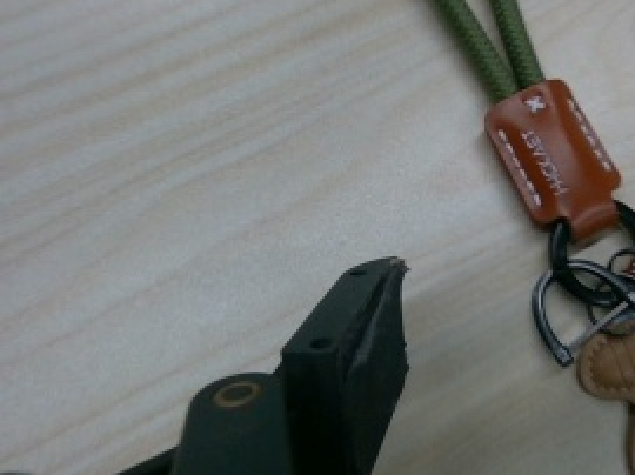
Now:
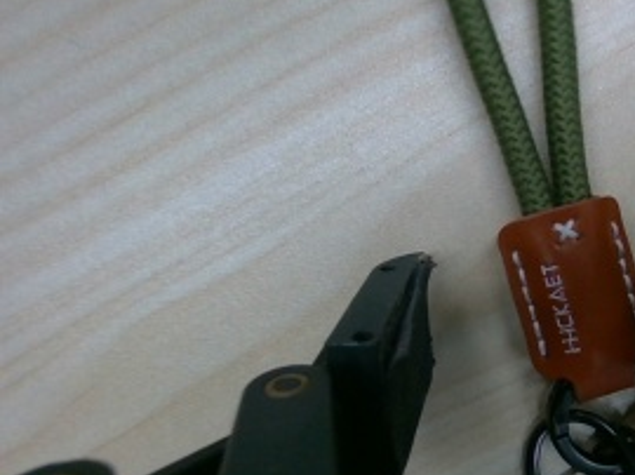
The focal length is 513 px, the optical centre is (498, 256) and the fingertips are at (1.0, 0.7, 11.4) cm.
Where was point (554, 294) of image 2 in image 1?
[536, 151]
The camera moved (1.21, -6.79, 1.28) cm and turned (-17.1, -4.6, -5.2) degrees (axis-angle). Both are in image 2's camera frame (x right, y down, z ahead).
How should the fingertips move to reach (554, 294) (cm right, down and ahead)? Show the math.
In image 1: (536, 151)
Lens distortion: small
Without the rotation = (536, 151) rotated by (17.1, 4.6, 5.2) degrees = (603, -20)
Parallax in y = -20 - 294 = -314 px
Pixels from centre = -20 - 256 = -276 px
Depth = (focal length × move down - pixels from centre × move ahead) / parallax = (513 × (-6.79) - (-276) × 1.28) / (-314) = (-3483.27 - (-353.28)) / (-314) = -3129.99 / (-314) = 10.0 cm
Right of the camera = (x - centre x) × depth / focal length = (554 - 498) × 10.0 / 513 = 1.1 cm
Down from the camera = (y - centre y) × depth / focal length = (294 - 256) × 10.0 / 513 = 0.7 cm
From the fingertips = (right, down, depth) - fingertips = (1.1, 0.7, 10.0) - (1.0, 0.7, 11.4) = (0.1, 0.0, -1.4) cm
Between the fingers? yes
